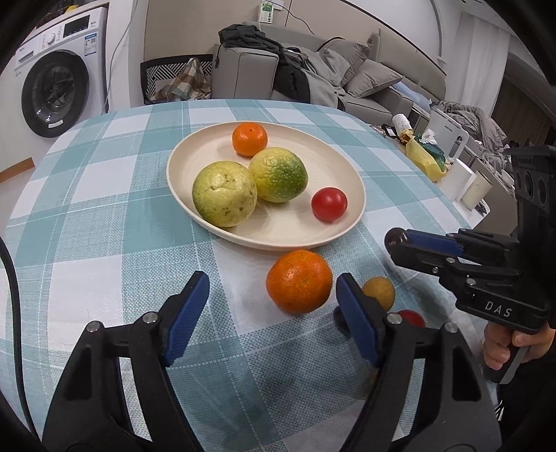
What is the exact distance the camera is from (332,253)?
17.6 centimetres

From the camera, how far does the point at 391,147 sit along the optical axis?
0.402 m

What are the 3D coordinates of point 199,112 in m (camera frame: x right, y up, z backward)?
(-0.128, 0.185, -0.328)

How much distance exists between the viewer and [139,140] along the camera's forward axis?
0.243m

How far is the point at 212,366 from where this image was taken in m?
0.100

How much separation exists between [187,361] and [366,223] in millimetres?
204

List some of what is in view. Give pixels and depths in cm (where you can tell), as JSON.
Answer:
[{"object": "cream plate", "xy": [344, 177], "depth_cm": 23.3}, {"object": "tan fruit", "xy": [379, 292], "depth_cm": 12.9}, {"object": "red tomato", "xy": [329, 204], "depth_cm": 17.8}, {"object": "loose orange", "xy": [299, 281], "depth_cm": 11.7}, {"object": "yellow bag", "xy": [426, 158], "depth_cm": 51.4}, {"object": "small red fruit", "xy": [412, 317]}]

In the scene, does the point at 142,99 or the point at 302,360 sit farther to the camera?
the point at 142,99

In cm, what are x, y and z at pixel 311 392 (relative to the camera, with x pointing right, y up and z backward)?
(2.5, -10.8, -9.8)

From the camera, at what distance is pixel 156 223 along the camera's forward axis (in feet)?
0.529

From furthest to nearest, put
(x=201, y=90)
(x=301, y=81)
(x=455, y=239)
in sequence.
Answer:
(x=201, y=90)
(x=301, y=81)
(x=455, y=239)

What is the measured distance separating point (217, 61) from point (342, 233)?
134.1 centimetres

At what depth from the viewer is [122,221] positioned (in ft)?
0.507

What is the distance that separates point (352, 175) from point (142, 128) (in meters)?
0.308

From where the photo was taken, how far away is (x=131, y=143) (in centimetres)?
23.6

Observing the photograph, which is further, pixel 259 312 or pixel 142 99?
pixel 142 99

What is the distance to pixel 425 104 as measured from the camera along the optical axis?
1.476 metres

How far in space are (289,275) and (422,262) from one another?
0.098 m
